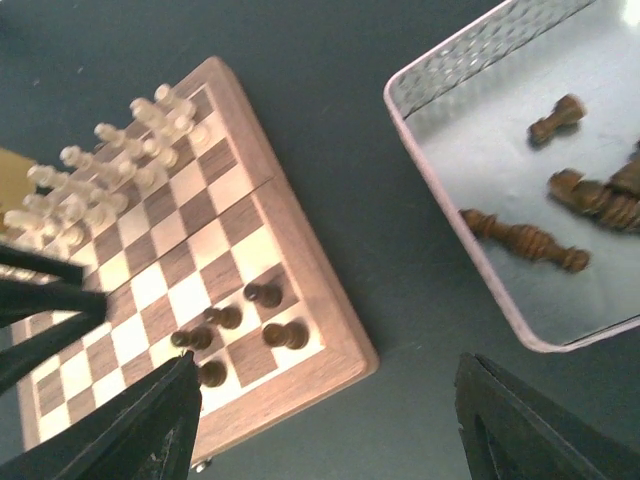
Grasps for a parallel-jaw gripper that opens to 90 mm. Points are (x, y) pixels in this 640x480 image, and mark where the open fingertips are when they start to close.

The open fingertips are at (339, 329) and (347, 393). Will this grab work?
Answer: No

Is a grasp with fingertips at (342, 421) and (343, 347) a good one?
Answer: No

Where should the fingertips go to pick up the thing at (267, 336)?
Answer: [[265, 353], [319, 317]]

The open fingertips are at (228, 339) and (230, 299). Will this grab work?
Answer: Yes

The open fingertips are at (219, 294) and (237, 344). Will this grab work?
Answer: Yes

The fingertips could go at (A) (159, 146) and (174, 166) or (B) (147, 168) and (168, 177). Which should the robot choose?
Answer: A

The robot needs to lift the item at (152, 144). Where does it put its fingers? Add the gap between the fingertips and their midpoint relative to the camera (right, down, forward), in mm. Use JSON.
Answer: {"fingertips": [[156, 169], [178, 142]], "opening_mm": 29, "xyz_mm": [-120, -68, 315]}

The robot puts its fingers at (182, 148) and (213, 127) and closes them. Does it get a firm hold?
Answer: Yes

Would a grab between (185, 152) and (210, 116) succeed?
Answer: Yes

